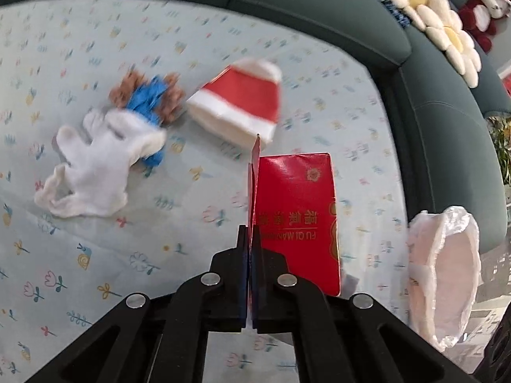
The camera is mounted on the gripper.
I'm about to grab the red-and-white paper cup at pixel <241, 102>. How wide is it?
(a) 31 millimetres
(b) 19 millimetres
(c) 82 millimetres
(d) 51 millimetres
(c) 82 millimetres
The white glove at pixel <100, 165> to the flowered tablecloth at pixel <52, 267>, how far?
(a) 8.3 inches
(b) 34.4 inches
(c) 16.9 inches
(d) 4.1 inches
(d) 4.1 inches
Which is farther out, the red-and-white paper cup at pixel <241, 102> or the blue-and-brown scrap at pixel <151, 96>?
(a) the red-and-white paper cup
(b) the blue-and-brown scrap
(a) the red-and-white paper cup
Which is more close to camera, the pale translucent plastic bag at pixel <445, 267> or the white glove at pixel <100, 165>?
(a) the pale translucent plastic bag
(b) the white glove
(b) the white glove
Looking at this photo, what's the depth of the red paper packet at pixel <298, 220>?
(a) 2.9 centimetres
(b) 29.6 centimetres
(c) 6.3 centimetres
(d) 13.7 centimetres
(d) 13.7 centimetres
